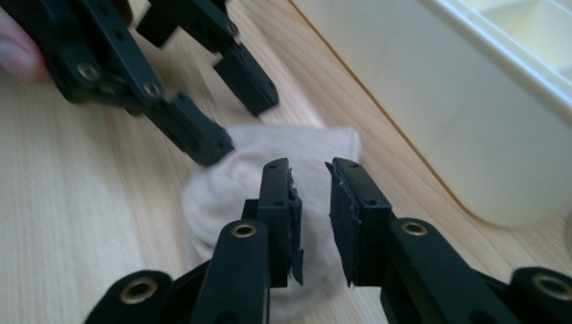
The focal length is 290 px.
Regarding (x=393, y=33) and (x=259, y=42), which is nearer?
(x=393, y=33)

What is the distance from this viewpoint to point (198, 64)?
0.205 m

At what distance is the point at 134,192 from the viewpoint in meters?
0.150

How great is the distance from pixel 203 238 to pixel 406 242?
8.1 centimetres

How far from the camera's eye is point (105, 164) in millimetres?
157

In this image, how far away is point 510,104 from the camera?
114 mm

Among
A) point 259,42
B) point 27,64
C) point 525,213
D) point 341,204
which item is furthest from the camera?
point 259,42

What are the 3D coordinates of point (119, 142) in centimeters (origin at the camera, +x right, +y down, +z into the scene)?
(-9.4, -1.1, 16.5)

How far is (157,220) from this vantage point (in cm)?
14.3

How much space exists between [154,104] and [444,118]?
0.454 feet

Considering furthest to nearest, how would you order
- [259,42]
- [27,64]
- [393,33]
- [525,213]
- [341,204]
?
[259,42]
[393,33]
[525,213]
[27,64]
[341,204]

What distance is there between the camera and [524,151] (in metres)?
0.116

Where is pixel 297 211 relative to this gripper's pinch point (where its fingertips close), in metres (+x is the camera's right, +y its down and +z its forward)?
(-0.006, 0.007, -0.033)

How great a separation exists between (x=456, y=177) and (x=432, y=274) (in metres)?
0.119

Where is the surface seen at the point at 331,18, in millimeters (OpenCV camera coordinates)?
(32, -101, 206)

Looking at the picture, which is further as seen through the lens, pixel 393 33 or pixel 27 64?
pixel 393 33

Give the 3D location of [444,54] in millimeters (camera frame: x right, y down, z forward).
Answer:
(73, -49, 133)

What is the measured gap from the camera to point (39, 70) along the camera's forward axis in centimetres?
11.4

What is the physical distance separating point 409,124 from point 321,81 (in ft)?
0.221

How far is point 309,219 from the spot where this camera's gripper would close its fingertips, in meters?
0.020

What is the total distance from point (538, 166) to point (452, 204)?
5.3 centimetres

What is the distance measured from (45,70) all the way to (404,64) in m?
0.167

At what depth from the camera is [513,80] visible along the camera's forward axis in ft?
0.359

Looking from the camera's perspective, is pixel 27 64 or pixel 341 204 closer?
pixel 341 204

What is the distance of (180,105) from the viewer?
0.132m

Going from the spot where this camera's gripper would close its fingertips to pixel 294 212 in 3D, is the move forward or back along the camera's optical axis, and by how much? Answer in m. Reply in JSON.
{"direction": "back", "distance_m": 0.034}

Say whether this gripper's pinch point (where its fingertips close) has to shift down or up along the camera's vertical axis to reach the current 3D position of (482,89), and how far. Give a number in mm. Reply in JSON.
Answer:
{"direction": "up", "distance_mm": 37}
